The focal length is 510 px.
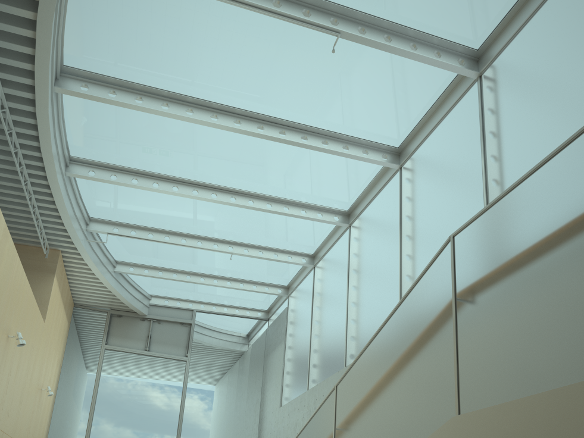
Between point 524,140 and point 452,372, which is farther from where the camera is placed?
point 524,140

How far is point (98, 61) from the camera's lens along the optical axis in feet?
21.1

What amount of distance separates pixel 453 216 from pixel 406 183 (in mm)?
1511

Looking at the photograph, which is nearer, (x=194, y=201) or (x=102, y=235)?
(x=194, y=201)

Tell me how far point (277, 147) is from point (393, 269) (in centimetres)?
237

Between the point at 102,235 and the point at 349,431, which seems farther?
the point at 102,235

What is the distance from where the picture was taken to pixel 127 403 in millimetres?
11025

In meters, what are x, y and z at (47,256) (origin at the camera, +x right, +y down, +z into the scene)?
(-4.38, 0.67, 9.27)

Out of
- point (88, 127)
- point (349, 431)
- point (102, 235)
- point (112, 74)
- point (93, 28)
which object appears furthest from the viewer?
point (102, 235)

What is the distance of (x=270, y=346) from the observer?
12322 millimetres

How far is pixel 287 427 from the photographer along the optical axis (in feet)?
31.2

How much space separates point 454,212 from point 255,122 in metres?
2.84

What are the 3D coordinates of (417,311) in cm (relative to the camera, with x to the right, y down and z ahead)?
(74, 53, 297)

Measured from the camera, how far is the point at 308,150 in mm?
7749

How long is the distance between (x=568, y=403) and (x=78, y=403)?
1122cm

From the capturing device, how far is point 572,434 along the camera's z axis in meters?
1.65

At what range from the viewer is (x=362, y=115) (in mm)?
7143

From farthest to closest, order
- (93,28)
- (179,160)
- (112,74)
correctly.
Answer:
(179,160), (112,74), (93,28)

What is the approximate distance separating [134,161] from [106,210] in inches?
63.0

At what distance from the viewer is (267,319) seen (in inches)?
520

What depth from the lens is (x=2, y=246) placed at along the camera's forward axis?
5835 millimetres

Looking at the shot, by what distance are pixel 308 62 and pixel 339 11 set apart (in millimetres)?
700

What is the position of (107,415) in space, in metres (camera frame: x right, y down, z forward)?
(-4.21, 4.32, 10.75)
